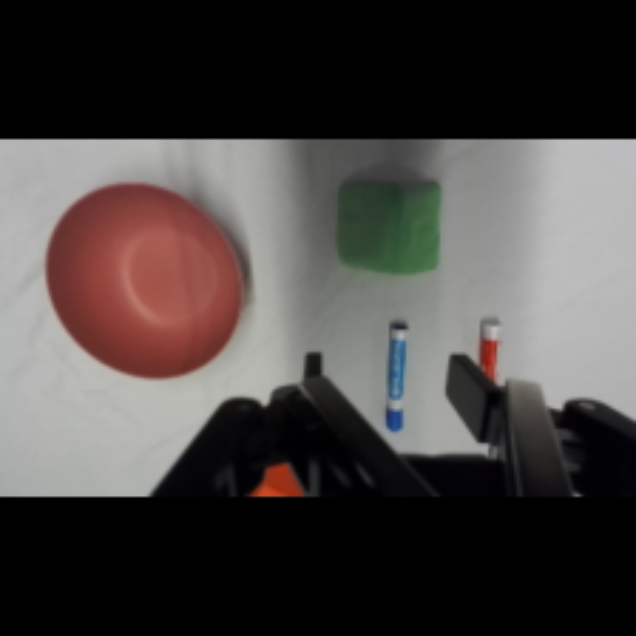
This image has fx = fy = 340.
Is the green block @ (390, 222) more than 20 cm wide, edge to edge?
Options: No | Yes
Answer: No
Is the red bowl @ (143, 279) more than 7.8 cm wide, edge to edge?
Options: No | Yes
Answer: Yes
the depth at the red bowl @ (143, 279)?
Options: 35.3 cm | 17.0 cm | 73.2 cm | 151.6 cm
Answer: 35.3 cm
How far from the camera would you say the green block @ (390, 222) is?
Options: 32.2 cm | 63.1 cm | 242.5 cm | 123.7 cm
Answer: 32.2 cm
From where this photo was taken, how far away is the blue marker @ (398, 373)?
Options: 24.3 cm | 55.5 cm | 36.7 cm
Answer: 36.7 cm
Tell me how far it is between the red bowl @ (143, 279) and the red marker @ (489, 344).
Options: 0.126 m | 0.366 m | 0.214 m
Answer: 0.366 m
